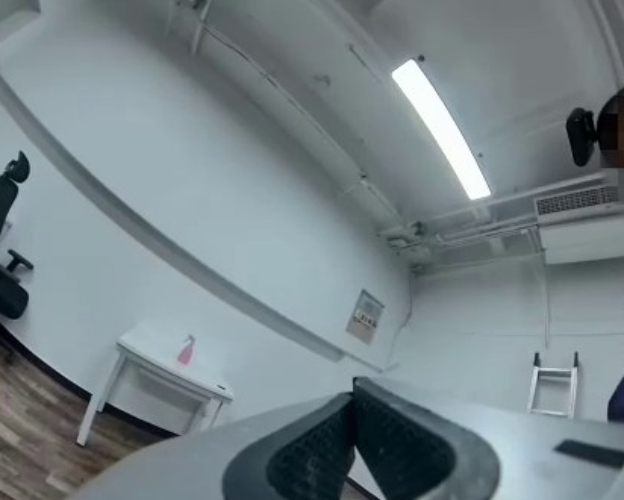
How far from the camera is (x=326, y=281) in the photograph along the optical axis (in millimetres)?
2285

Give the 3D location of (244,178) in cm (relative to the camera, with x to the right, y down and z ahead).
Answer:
(-60.7, -64.2, 201.4)

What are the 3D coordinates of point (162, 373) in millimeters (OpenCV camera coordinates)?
(-867, 674, 1104)

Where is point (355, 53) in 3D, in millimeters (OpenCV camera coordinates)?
(299, -1645, 1577)

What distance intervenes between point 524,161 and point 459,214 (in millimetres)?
904

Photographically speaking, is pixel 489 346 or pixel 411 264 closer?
pixel 489 346

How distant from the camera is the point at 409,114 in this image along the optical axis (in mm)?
1774

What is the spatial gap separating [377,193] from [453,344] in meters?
1.84

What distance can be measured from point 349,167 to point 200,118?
1.50 meters

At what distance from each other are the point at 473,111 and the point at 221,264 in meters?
2.45

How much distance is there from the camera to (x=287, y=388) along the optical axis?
78.25 inches

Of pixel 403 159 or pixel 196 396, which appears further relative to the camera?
pixel 403 159

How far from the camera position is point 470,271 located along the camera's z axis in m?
2.46

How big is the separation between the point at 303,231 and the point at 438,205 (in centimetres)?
155.1

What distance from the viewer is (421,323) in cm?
256.2

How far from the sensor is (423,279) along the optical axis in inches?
118.39

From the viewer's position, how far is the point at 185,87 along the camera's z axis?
181.1 cm

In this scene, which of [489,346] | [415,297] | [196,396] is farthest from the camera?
[415,297]

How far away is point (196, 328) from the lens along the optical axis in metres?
1.72

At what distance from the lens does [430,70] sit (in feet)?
4.79

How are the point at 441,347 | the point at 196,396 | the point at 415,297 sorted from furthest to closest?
the point at 415,297 > the point at 441,347 > the point at 196,396

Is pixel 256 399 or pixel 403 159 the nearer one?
pixel 256 399

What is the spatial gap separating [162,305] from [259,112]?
1996 mm
